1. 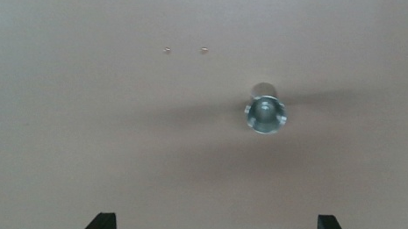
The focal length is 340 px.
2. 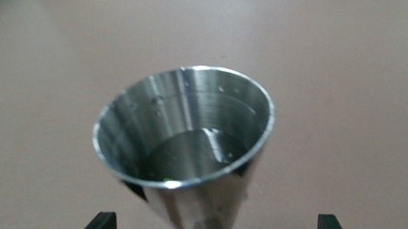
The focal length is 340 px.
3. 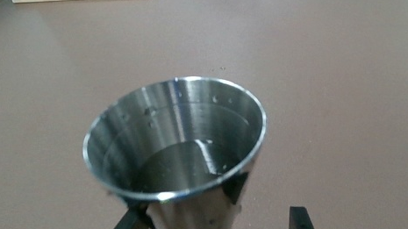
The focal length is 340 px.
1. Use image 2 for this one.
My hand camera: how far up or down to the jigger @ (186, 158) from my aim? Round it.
up: 0.04 m
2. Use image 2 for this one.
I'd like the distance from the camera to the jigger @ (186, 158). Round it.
0.11 m
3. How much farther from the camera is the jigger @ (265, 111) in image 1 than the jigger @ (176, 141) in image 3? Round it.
0.31 m
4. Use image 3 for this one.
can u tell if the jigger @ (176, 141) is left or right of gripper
left
